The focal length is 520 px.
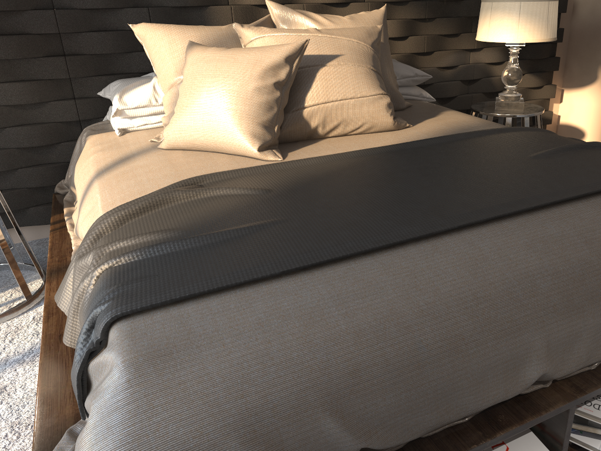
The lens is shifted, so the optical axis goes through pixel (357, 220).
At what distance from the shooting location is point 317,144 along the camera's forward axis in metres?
1.95

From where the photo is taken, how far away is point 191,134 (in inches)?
71.2

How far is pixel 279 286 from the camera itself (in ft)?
3.49

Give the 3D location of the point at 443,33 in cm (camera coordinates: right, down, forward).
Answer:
(55, -118, 327)

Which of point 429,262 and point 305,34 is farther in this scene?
point 305,34

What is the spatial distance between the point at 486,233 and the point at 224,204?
68 centimetres

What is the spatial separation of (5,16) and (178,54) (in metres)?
0.88

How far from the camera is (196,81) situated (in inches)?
71.4

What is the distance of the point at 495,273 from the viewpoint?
1150 mm

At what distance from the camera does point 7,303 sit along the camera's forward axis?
211 centimetres

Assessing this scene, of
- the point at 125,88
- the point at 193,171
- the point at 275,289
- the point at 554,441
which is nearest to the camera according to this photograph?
the point at 275,289

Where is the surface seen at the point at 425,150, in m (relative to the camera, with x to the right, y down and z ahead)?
(0.23, -0.24, 1.77)

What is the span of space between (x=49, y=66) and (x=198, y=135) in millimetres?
1122

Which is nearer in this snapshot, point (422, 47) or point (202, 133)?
point (202, 133)

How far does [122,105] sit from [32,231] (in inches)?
39.8

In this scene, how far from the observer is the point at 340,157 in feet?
5.57

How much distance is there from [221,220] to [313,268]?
308 millimetres

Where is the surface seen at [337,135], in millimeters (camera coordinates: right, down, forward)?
(-76, -334, 2032)

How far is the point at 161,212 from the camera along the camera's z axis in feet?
4.46

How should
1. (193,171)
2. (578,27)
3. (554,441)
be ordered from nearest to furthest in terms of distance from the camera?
(554,441)
(193,171)
(578,27)

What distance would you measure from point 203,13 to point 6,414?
1968mm

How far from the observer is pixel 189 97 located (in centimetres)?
181

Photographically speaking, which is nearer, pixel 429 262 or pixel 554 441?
pixel 429 262
